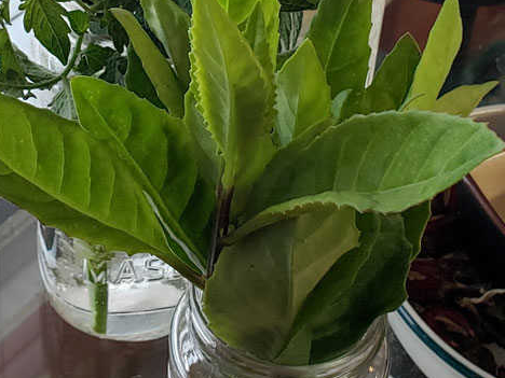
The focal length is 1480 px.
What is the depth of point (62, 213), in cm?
50.9
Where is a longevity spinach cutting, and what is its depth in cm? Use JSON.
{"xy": [242, 152], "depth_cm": 50.8}
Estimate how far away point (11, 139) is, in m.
0.477
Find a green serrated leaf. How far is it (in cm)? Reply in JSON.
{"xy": [37, 161], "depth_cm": 48.7}
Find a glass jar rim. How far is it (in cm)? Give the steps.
Position in the image: (285, 373)
Edges: (199, 345), (365, 368)
Size in the image = sqrt((365 - 199)**2 + (368 - 345)**2) = 168 px
Physical size ~ 6.6 cm
Depth = focal length * physical size / size in the image = 1480 * 6.6 / 168 = 58.1 cm
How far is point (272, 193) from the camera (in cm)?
53.2
